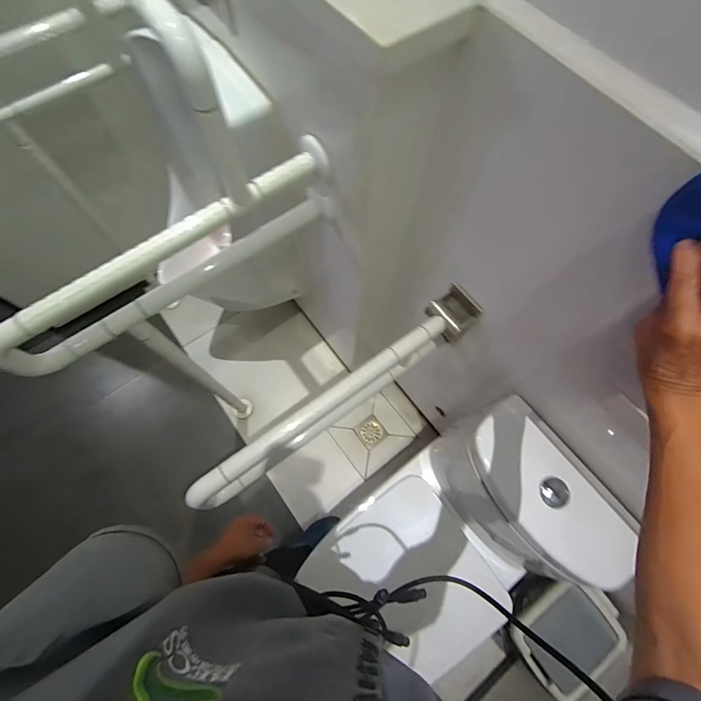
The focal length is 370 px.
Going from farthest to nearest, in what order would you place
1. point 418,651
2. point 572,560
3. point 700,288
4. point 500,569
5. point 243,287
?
point 243,287, point 500,569, point 418,651, point 572,560, point 700,288

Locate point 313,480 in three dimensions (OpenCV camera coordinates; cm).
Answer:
(-13.6, 48.1, 136.7)

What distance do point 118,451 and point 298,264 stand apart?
1.141 metres

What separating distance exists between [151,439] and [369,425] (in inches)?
35.77

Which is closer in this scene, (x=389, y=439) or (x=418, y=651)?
(x=418, y=651)

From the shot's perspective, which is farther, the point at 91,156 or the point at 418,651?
the point at 91,156

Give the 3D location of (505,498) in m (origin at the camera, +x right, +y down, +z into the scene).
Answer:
(0.292, 0.278, 0.696)

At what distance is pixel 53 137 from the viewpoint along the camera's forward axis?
89.4cm

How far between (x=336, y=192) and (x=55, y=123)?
769 millimetres

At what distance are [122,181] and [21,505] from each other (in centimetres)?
131.3

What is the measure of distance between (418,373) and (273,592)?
1.095 m

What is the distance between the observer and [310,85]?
2.230 ft

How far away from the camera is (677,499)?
0.308 m

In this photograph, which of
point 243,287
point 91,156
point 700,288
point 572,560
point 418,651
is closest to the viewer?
point 700,288

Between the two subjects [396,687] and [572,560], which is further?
[572,560]

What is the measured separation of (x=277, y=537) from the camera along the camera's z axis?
1294mm

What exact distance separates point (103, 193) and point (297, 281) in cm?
60.4

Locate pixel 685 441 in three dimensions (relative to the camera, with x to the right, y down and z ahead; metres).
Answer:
(0.290, 0.078, 0.320)

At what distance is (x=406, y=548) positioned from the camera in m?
0.886

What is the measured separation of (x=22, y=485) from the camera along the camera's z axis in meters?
1.468

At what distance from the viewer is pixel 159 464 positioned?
1501 mm

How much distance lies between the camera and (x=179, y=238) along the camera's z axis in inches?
22.43

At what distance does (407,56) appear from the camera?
0.388 metres
